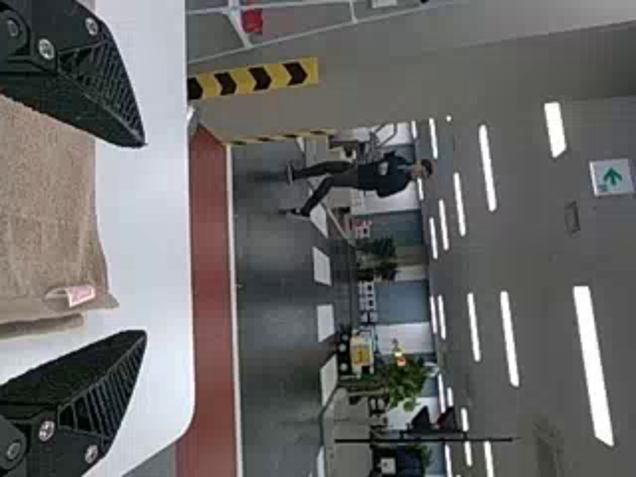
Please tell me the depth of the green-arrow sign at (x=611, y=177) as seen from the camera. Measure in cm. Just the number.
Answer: 272
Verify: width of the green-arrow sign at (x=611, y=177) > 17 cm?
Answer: yes
